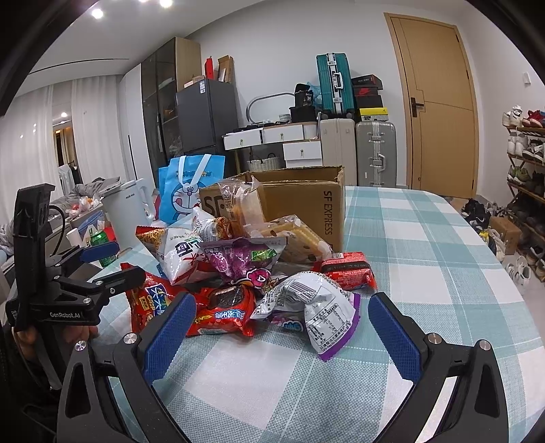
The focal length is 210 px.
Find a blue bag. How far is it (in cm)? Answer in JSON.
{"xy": [190, 172], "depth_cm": 72.6}
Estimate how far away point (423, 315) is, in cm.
17.3
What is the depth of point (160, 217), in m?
0.761
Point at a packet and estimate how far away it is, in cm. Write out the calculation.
Position in the image: (241, 260)
Endpoints: (243, 237), (244, 283)
Apparent span = √((244 - 243)² + (283 - 237)²) = 46 px
Actual span ≈ 4.8 cm
Depth = focal length · actual span / apparent span = 210 · 4.8 / 46 = 21.9 cm
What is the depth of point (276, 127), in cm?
190.2
